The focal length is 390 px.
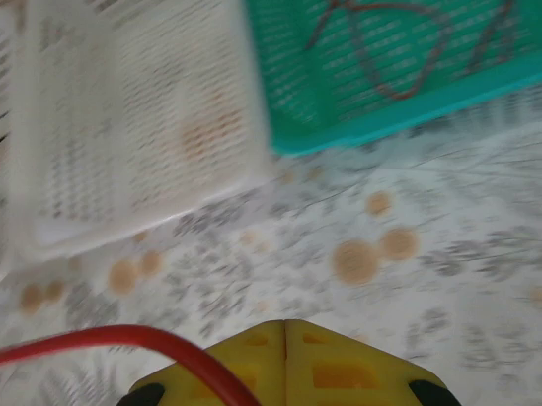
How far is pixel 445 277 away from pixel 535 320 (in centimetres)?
6.5

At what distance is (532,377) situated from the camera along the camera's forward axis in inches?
10.43

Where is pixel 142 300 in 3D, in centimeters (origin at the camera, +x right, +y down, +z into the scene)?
(-13.7, 10.3, 41.6)

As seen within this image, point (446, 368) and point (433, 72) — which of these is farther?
point (433, 72)

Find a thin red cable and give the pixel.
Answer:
(110,334)

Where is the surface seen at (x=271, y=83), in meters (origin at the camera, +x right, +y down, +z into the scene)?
(0.001, -0.093, 0.298)

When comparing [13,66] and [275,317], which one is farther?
[13,66]

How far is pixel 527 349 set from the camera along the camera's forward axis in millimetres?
269

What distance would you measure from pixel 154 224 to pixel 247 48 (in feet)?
0.497

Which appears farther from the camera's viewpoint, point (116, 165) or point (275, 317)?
point (116, 165)

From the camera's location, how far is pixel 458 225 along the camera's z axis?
30.5 cm

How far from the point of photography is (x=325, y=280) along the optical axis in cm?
33.9

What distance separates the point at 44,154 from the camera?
0.396 m

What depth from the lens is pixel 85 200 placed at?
41.3 cm

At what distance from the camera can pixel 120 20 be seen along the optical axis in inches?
19.67

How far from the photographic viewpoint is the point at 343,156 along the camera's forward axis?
0.358 meters

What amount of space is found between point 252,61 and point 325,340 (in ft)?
0.818

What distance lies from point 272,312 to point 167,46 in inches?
13.62
